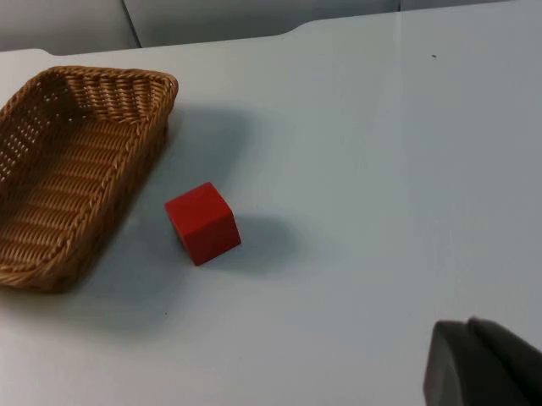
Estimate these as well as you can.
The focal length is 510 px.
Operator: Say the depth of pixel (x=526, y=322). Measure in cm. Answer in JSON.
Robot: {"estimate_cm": 41.0}
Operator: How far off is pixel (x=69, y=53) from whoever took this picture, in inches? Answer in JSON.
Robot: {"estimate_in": 33.9}
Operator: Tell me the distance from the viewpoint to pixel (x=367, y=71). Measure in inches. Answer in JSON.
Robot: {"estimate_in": 25.8}
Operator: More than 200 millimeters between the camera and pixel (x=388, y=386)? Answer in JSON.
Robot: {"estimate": true}
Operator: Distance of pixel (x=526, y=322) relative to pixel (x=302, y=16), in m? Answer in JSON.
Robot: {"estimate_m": 0.557}
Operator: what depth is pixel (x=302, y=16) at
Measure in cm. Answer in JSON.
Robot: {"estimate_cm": 78.2}
